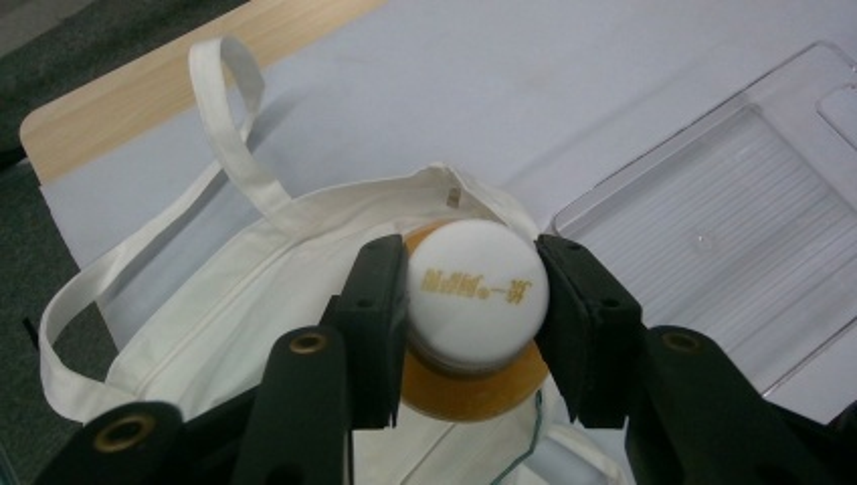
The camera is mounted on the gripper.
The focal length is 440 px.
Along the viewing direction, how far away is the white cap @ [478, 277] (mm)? About 92 millimetres from the camera.
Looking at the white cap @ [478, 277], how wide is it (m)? 0.028 metres wide.
